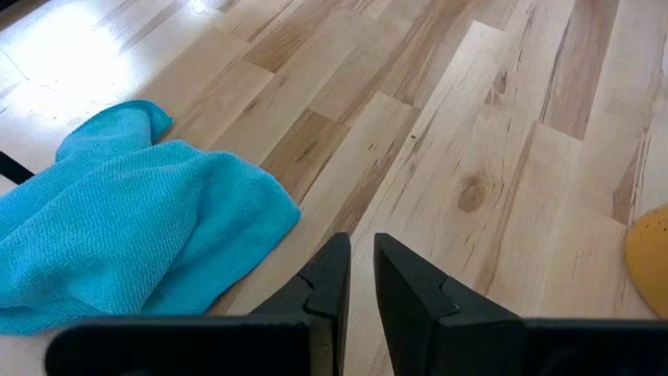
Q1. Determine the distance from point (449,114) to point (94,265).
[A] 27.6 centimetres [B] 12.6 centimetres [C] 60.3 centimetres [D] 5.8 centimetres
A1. [A] 27.6 centimetres

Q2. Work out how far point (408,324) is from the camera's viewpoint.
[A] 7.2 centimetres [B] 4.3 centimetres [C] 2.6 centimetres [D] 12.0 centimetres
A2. [A] 7.2 centimetres

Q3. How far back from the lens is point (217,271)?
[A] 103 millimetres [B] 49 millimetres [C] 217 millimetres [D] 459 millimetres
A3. [C] 217 millimetres

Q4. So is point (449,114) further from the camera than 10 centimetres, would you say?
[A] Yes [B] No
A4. [A] Yes

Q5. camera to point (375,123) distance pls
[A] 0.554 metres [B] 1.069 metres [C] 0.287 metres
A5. [C] 0.287 metres

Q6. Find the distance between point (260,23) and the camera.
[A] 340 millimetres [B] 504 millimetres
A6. [A] 340 millimetres

